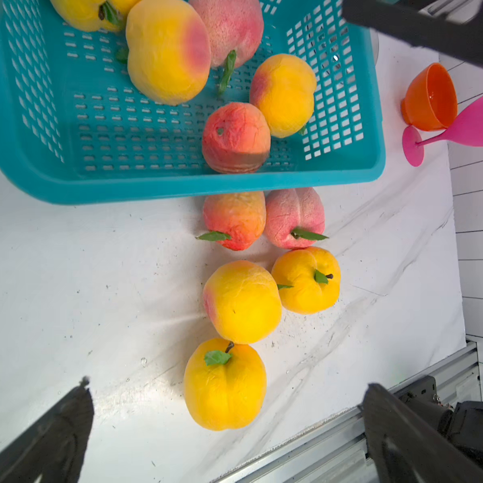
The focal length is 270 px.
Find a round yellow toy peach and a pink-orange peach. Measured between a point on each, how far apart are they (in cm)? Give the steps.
Round yellow toy peach: at (242, 300), depth ~ 24.2 cm
Pink-orange peach: at (236, 131), depth ~ 25.5 cm
Difference in the image plane ~ 14.6 cm
Depth difference = 25.5 - 24.2 = 1.3 cm
Distance = sqrt(difference in the image plane**2 + depth difference**2) = sqrt(14.6**2 + 1.3**2) = 14.7 cm
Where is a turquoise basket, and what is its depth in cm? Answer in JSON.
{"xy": [83, 141], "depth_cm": 25.0}
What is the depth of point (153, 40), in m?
0.222
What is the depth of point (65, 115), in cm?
24.2
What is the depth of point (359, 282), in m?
0.430
